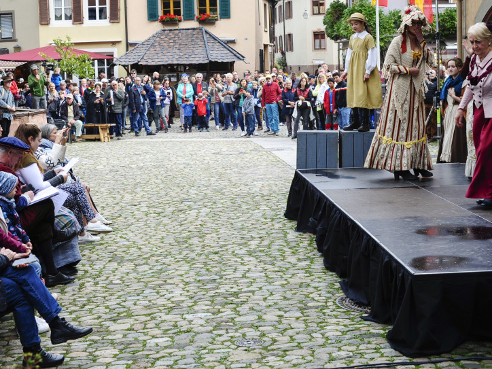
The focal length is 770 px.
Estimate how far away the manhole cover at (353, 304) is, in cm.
604.1
